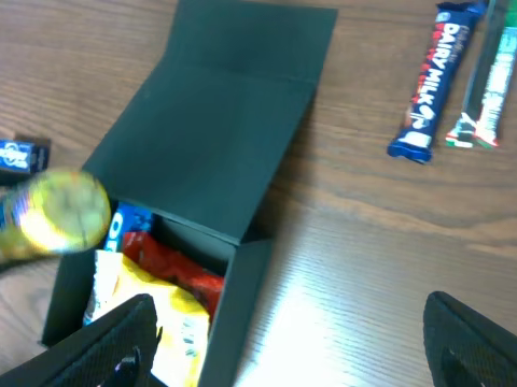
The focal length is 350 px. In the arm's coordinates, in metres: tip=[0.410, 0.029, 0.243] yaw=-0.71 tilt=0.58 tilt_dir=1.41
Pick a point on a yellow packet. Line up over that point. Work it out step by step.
Yellow packet: at (182, 313)
Where the gripper would land: (373, 244)
Gap right in the image ≈ -0.162 m
Gap up in the image ≈ -0.062 m
Image right, in the arm's axes = (cos(yaw), sin(yaw)) = (cos(-0.71), sin(-0.71)) = (0.758, -0.652)
Image up, in the arm's axes = (-sin(yaw), cos(yaw)) = (0.652, 0.758)
Move = gap right · image right + gap up · image up = -0.162 · (0.758, -0.652) + (-0.062) · (0.652, 0.758) = (-0.163, 0.059) m
Goal = tip + move = (0.410, 0.029) + (-0.163, 0.059) = (0.247, 0.088) m
Distance to move = √((-0.163)² + 0.059²) = 0.173 m
Lined up before moving (within 0.02 m)? 0.173 ≥ 0.02, so no
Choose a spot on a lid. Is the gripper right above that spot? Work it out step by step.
Lid: at (184, 160)
Where the gripper would land: (373, 244)
Gap right in the image ≈ -0.173 m
Gap up in the image ≈ 0.080 m
Image right, in the arm's axes = (cos(yaw), sin(yaw)) = (cos(-0.71), sin(-0.71)) = (0.758, -0.652)
Image up, in the arm's axes = (-sin(yaw), cos(yaw)) = (0.652, 0.758)
Move = gap right · image right + gap up · image up = -0.173 · (0.758, -0.652) + 0.080 · (0.652, 0.758) = (-0.079, 0.173) m
Goal = tip + move = (0.410, 0.029) + (-0.079, 0.173) = (0.331, 0.202) m
Distance to move = √((-0.079)² + 0.173²) = 0.190 m
Lined up (within 0.02 m)? 0.190 ≥ 0.02, so no
